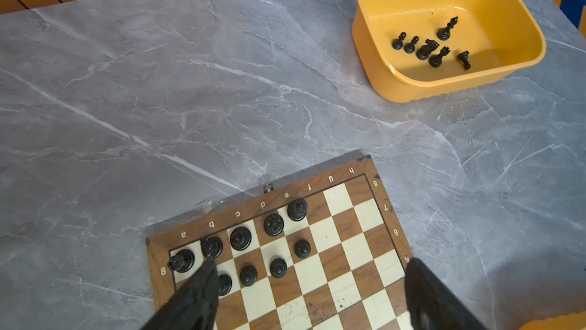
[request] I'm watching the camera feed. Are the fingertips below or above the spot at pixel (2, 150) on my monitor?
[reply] below
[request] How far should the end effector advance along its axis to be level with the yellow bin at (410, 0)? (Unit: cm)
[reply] 35.9cm
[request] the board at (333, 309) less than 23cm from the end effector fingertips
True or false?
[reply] true
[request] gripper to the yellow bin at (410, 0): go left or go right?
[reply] right
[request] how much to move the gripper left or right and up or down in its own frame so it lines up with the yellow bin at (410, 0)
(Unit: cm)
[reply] right: 15.3cm, up: 8.0cm
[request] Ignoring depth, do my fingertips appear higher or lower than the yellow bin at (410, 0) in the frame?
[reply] lower
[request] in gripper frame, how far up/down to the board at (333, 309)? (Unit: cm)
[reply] down: 15.8cm
